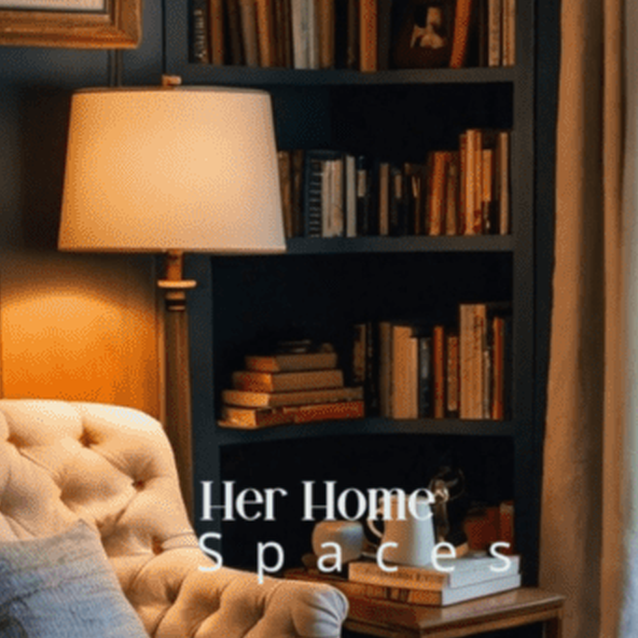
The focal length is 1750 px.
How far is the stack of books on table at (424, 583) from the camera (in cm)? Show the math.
Endpoints: (347, 583), (521, 577)
True span ≈ 35.0 cm
Span in pixels = √((521 − 347)² + (583 − 577)²) = 174 px
Depth = focal length × true span ÷ span in pixels = 1750 × 35.0 ÷ 174 = 352.0 cm
